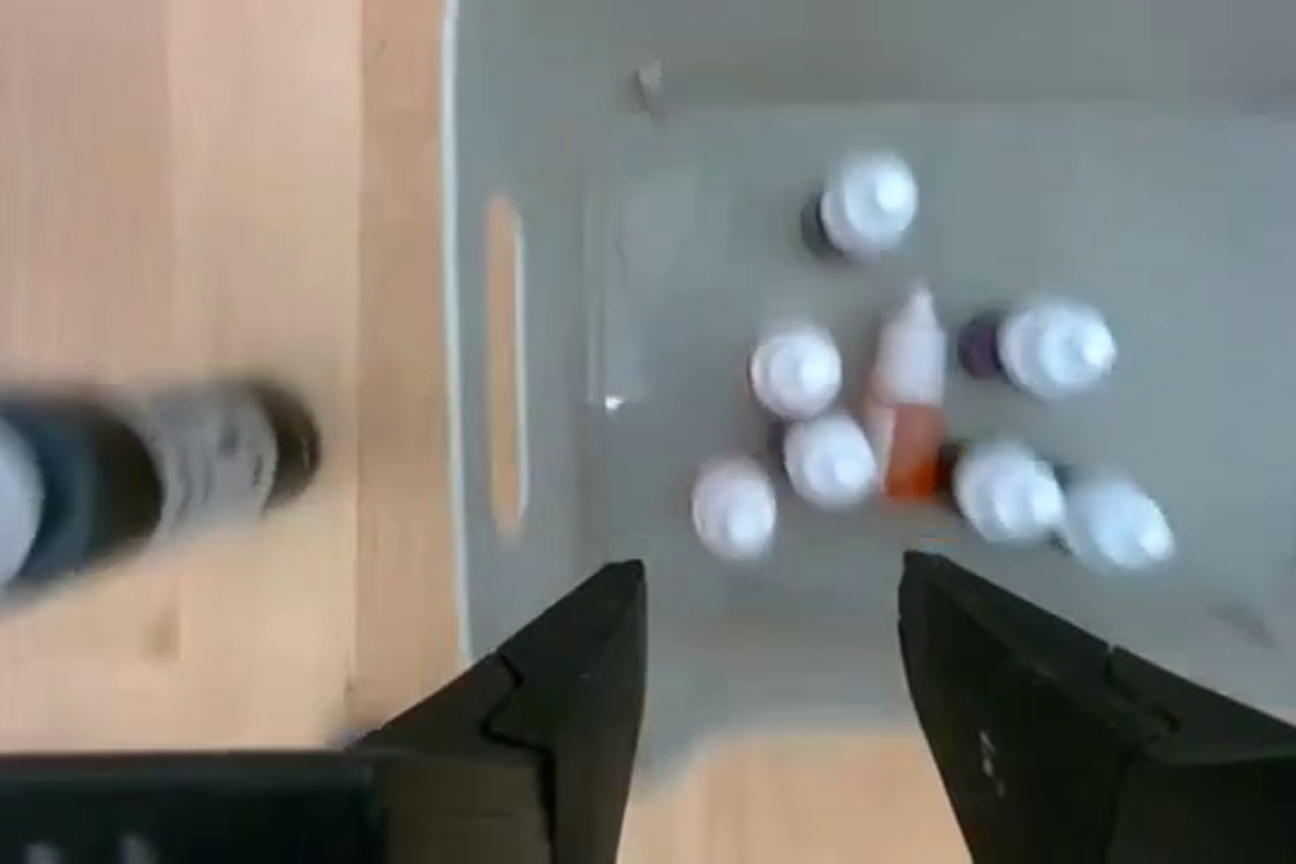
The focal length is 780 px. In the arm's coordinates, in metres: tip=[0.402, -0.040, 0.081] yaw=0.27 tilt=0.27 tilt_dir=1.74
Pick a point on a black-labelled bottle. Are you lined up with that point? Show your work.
Black-labelled bottle: pixel (142, 469)
Spot straight below the gripper: (733, 502)
Offset right in the image ≈ -0.103 m
Offset up in the image ≈ 0.013 m
Image right, in the arm's axes = (cos(yaw), sin(yaw)) = (cos(0.27), sin(0.27)) = (0.964, 0.267)
Image up, in the arm's axes = (-sin(yaw), cos(yaw)) = (-0.267, 0.964)
Move = offset right · image right + offset up · image up = -0.103 · (0.964, 0.267) + 0.013 · (-0.267, 0.964) = (-0.103, -0.015) m
Goal = tip + move = (0.402, -0.040) + (-0.103, -0.015) = (0.299, -0.055) m
Length of the move = √((-0.103)² + (-0.015)²) = 0.104 m
Lined up (within 0.02 m)? 0.104 ≥ 0.02, so no
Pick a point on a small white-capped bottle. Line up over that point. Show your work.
Small white-capped bottle: pixel (829, 457)
Spot straight below the gripper: (733, 502)
Offset right in the image ≈ 0.019 m
Offset up in the image ≈ 0.011 m
Image right, in the arm's axes = (cos(yaw), sin(yaw)) = (cos(0.27), sin(0.27)) = (0.964, 0.267)
Image up, in the arm's axes = (-sin(yaw), cos(yaw)) = (-0.267, 0.964)
Move = offset right · image right + offset up · image up = 0.019 · (0.964, 0.267) + 0.011 · (-0.267, 0.964) = (0.015, 0.016) m
Goal = tip + move = (0.402, -0.040) + (0.015, 0.016) = (0.417, -0.024) m
Length of the move = √(0.015² + 0.016²) = 0.022 m
Lined up before moving (within 0.02 m)? 0.022 ≥ 0.02, so no
